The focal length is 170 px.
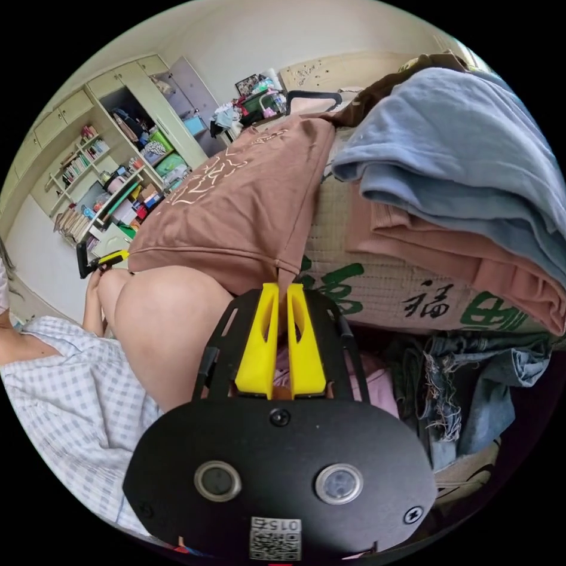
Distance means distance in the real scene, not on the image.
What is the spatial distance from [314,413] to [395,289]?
17.4 centimetres

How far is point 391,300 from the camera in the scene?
7.04 inches

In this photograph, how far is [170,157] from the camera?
173.4 centimetres

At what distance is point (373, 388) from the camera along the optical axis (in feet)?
0.760

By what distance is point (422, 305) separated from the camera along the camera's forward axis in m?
0.159

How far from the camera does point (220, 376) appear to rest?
59 mm

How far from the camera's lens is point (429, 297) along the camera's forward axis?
148mm

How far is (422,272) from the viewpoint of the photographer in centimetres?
13.8

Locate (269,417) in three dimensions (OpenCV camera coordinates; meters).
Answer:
(-0.004, 0.042, 0.043)

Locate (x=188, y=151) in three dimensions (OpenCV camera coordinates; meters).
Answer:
(-1.443, -2.032, 1.879)

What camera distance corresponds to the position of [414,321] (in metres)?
0.181

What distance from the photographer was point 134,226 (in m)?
1.742

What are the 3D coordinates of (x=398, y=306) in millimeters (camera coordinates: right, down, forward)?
(142, 28, 179)
